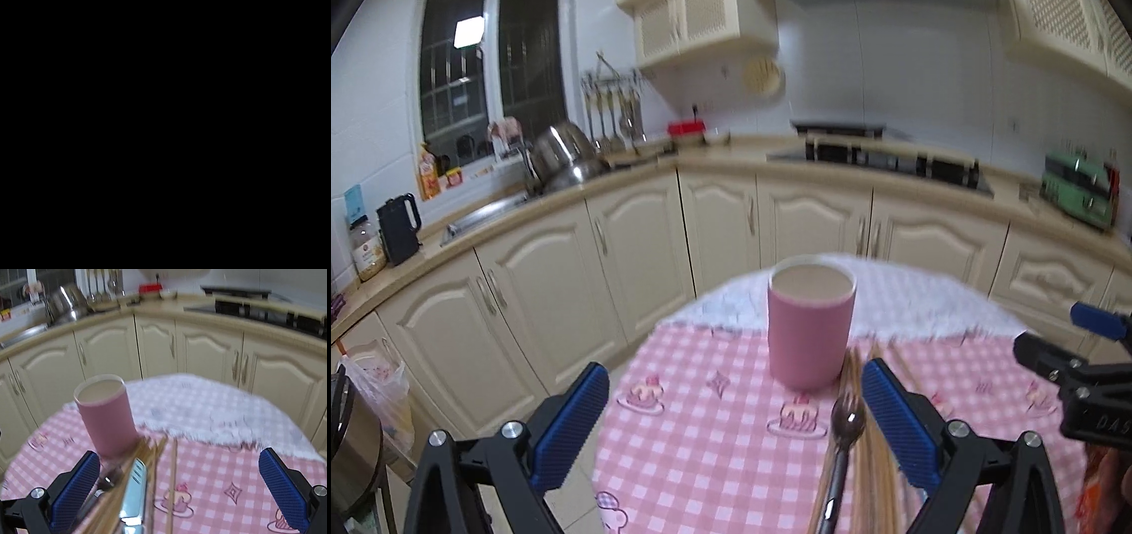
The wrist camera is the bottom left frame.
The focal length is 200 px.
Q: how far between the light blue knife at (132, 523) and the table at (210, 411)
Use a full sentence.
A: The distance separating the light blue knife at (132, 523) and the table at (210, 411) is roughly 10.3 inches.
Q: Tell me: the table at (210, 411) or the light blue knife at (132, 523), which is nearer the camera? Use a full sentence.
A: In the comparison between the table at (210, 411) and the light blue knife at (132, 523), the closer to the camera is the light blue knife.
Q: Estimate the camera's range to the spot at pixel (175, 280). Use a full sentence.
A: The camera sees the spot at pixel (175, 280) at a depth of 60.7 inches.
